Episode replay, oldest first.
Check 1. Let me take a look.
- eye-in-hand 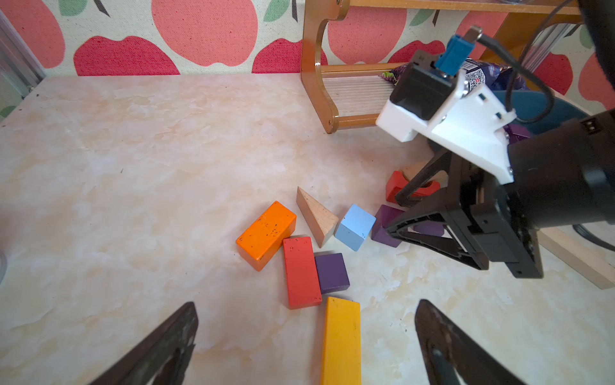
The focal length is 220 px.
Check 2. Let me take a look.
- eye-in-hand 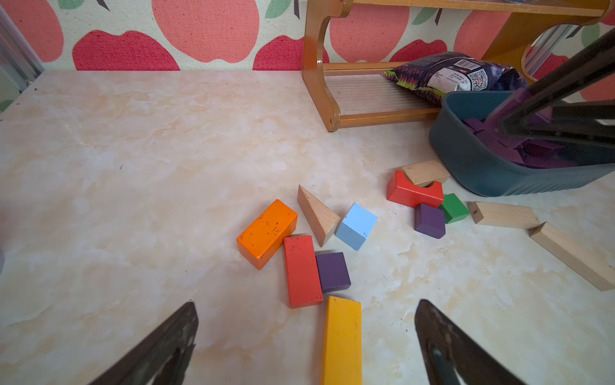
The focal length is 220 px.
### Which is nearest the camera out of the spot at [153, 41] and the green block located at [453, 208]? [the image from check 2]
The green block located at [453, 208], by the look of it.

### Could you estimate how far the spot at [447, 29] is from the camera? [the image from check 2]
53.1 cm.

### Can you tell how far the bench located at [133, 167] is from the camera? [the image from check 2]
Roughly 27.4 cm.

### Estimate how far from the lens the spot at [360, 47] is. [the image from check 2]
Roughly 51.5 cm from the viewpoint.

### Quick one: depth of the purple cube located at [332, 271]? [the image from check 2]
Estimated at 20.6 cm.

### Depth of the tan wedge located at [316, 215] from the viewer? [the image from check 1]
Somewhere near 22.8 cm.

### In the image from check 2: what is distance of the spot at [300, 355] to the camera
17.7 cm.

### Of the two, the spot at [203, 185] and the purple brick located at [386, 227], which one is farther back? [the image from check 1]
The spot at [203, 185], it's more distant.

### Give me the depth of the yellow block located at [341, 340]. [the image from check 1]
Depth: 17.4 cm.

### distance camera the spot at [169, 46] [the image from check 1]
Depth: 42.7 cm.

